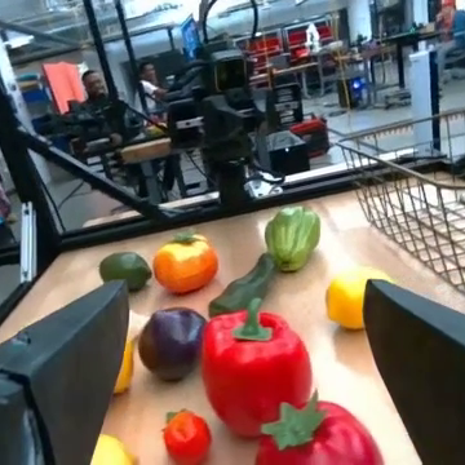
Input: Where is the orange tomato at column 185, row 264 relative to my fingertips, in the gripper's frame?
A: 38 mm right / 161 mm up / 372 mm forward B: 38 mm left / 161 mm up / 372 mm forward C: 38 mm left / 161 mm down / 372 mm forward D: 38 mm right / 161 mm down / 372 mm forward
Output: C: 38 mm left / 161 mm down / 372 mm forward
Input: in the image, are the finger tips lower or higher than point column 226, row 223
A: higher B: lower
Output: B: lower
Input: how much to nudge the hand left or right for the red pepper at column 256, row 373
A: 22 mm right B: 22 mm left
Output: A: 22 mm right
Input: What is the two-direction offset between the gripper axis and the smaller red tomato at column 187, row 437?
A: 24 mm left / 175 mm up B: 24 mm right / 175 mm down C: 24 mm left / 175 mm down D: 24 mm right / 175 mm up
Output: C: 24 mm left / 175 mm down
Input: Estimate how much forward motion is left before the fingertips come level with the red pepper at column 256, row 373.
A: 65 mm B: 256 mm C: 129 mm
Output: C: 129 mm
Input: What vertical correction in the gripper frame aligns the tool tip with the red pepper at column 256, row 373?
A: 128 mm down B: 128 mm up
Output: A: 128 mm down
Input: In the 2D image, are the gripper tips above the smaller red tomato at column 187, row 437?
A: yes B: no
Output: A: yes
